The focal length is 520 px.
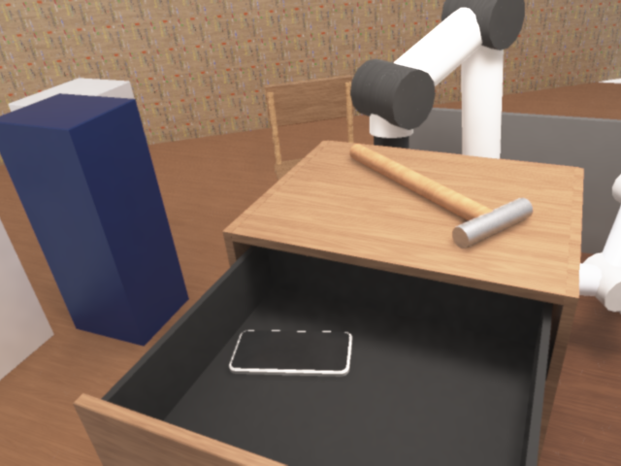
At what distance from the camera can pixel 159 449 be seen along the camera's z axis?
0.44m

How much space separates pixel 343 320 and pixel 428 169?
0.27 meters

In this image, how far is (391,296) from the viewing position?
66.6cm

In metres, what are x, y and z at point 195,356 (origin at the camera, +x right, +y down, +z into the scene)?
(-0.132, 0.143, 0.605)

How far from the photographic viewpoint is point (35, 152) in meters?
1.85

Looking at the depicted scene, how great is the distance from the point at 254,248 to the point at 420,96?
41.1cm

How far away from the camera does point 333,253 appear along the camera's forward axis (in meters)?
0.60

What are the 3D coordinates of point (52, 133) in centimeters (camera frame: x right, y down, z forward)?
(-84.8, -32.9, 176.5)

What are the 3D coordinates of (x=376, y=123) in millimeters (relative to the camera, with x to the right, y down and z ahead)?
(118, -193, 907)

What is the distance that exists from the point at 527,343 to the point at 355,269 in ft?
0.75

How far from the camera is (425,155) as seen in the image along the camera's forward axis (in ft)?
2.67

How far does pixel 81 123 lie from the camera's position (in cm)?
177.4

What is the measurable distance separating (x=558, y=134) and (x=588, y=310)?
53.1 centimetres

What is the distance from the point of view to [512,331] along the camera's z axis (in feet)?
2.00

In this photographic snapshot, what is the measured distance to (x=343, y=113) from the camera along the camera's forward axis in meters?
2.55

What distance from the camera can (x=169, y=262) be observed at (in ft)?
7.55

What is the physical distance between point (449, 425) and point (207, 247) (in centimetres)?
244.7
